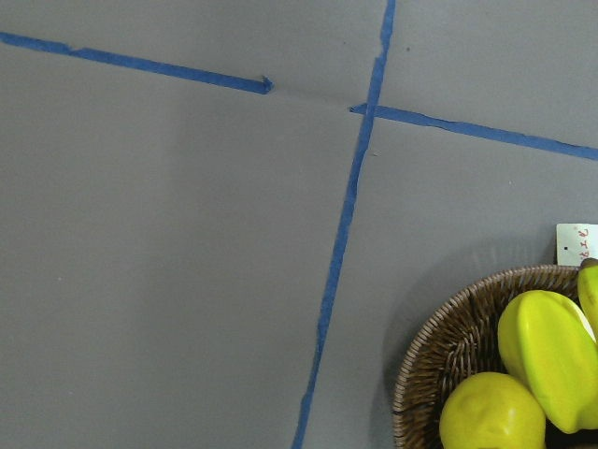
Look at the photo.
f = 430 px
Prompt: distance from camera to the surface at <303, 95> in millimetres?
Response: 372 millimetres.

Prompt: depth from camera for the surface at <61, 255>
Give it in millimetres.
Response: 376 millimetres.

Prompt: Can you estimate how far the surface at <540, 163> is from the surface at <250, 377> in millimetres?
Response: 307 millimetres.

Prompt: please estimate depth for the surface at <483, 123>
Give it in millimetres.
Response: 367 millimetres.

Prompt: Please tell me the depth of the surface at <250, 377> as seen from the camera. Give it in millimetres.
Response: 371 millimetres.

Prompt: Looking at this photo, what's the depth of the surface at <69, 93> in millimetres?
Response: 377 millimetres.

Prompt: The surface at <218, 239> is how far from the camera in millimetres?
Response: 373 millimetres.

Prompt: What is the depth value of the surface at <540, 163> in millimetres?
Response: 366 millimetres.

